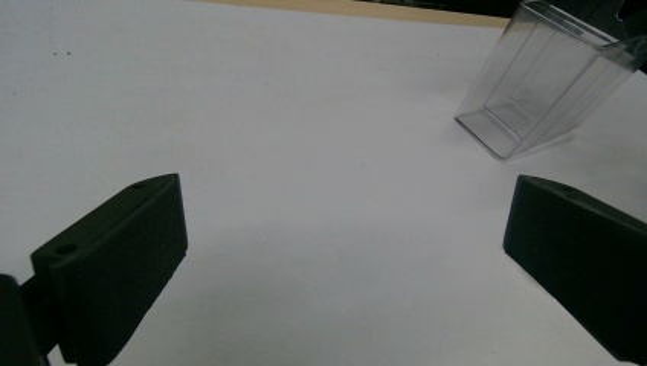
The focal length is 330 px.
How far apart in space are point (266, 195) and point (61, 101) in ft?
0.48

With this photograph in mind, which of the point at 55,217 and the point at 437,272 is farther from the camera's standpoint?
the point at 437,272

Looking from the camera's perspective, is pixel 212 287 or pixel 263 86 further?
pixel 263 86

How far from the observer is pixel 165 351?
136mm

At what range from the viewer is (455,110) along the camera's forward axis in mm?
311

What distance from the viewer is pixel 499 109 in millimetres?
282

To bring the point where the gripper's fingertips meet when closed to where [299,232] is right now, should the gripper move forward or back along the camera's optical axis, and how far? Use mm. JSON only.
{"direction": "forward", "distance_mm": 76}

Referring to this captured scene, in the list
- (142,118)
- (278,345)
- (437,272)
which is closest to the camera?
(278,345)

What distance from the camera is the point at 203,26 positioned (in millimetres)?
303

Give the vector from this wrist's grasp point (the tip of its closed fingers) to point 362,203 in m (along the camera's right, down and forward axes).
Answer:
(0.015, 0.011, 0.101)

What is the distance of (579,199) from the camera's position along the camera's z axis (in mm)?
77

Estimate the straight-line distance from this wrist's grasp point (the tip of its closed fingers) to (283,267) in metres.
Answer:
0.08

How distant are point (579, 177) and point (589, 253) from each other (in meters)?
0.27

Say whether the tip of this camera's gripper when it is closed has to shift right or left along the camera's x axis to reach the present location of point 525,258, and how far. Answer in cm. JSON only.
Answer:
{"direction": "right", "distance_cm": 4.5}

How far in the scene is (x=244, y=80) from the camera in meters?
0.27

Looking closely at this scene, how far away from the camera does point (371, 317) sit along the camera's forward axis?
0.17 meters

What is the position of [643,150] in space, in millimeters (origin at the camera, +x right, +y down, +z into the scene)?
(339, -35, 350)

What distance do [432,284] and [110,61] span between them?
27.0cm

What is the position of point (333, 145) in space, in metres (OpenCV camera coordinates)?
(0.007, -0.027, 0.241)

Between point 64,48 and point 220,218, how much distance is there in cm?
18.8

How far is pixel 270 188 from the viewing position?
20.3 centimetres

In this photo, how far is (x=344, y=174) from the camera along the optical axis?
0.23 metres

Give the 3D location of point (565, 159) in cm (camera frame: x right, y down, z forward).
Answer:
(22.3, -2.2, 30.3)

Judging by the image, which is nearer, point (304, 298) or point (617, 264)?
point (617, 264)

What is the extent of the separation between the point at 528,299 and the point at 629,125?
12.87 inches

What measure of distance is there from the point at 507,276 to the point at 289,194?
0.14 metres

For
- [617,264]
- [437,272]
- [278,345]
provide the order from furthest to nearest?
[437,272] > [278,345] > [617,264]
